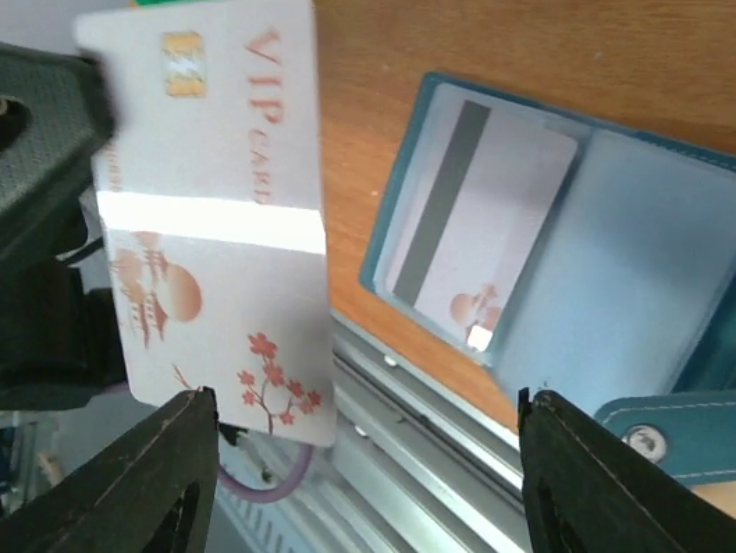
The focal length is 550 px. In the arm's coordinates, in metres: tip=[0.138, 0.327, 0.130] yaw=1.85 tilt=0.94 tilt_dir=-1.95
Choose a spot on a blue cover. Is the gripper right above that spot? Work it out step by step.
Blue cover: pixel (720, 421)
Going straight down, the gripper lands at: (603, 356)
Error right in the picture ~ 0.036 m
Error up in the picture ~ -0.005 m
Picture right, in the arm's axes = (cos(yaw), sin(yaw)) = (cos(1.85), sin(1.85)) = (-0.276, 0.961)
Picture up, in the arm's axes = (-sin(yaw), cos(yaw)) = (-0.961, -0.276)
Move = error right * picture right + error up * picture up = 0.036 * (-0.276, 0.961) + (-0.005) * (-0.961, -0.276) = (-0.005, 0.036) m
Target = tip + move = (0.138, 0.327) + (-0.005, 0.036) = (0.133, 0.363) m
Distance to move = sqrt((-0.005)**2 + 0.036**2) = 0.036 m
Lined up (within 0.02 m)? 0.036 >= 0.02, so no
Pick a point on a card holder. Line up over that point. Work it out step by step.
Card holder: pixel (624, 270)
Going straight down, the gripper lands at: (603, 356)
Error right in the picture ~ 0.005 m
Error up in the picture ~ 0.025 m
Picture right, in the arm's axes = (cos(yaw), sin(yaw)) = (cos(1.85), sin(1.85)) = (-0.276, 0.961)
Picture up, in the arm's axes = (-sin(yaw), cos(yaw)) = (-0.961, -0.276)
Move = error right * picture right + error up * picture up = 0.005 * (-0.276, 0.961) + 0.025 * (-0.961, -0.276) = (-0.025, -0.002) m
Target = tip + move = (0.138, 0.327) + (-0.025, -0.002) = (0.113, 0.325) m
Distance to move = sqrt((-0.025)**2 + (-0.002)**2) = 0.025 m
Already lined up (within 0.02 m)? 0.025 >= 0.02, so no
